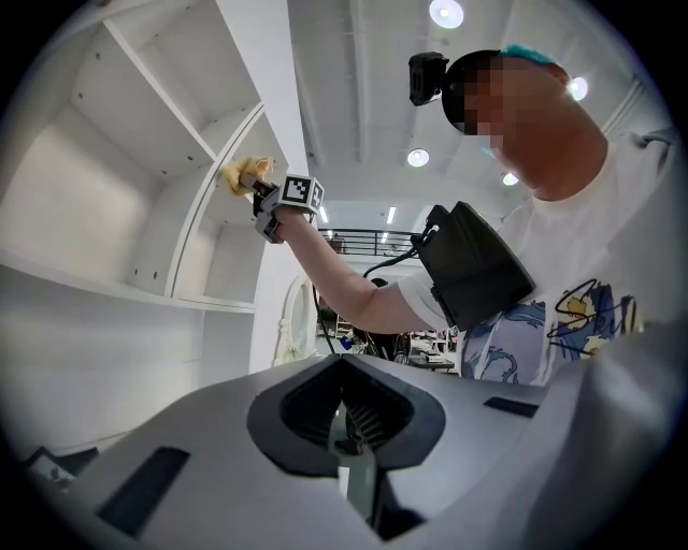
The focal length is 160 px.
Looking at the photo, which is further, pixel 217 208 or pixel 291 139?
pixel 291 139

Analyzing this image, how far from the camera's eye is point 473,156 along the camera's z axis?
10.758ft

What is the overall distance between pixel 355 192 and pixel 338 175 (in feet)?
2.58

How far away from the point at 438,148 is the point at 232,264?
5438 millimetres

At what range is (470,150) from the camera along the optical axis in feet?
10.46

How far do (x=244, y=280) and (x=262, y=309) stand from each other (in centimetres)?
49.6

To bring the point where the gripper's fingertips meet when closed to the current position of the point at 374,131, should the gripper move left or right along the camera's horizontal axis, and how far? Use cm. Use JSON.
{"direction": "right", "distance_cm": 81.8}

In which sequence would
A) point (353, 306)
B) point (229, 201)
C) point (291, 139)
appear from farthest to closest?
point (291, 139)
point (229, 201)
point (353, 306)

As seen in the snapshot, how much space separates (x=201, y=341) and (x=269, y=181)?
0.69 metres

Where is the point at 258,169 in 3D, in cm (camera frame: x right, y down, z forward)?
(-19.4, -24.3, 30.8)

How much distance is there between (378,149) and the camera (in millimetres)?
3876

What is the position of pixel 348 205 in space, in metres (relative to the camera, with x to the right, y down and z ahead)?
(0.190, -2.395, 5.339)

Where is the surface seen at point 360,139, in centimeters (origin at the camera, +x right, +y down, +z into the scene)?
(46.9, -368.6, 362.5)

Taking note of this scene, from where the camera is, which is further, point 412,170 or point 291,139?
point 412,170

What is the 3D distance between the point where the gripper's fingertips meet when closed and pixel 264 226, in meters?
0.32

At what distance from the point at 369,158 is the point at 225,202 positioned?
508.5 centimetres

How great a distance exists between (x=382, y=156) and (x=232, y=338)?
533.8cm

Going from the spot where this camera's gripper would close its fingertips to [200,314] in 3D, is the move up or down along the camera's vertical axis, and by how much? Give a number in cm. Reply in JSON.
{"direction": "down", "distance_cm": 9.1}

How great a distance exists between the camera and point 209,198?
27.2cm

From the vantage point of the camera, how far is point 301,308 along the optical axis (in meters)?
1.58

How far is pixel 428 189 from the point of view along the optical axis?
14.687 ft

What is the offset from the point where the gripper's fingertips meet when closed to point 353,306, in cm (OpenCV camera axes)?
(1.2, 1.1, 21.5)

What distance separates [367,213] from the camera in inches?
213.74

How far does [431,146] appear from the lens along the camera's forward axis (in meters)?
3.44

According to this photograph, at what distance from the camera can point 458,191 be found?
4.28 m

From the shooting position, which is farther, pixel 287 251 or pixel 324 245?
pixel 287 251

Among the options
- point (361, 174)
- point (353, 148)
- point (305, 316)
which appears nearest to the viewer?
point (305, 316)
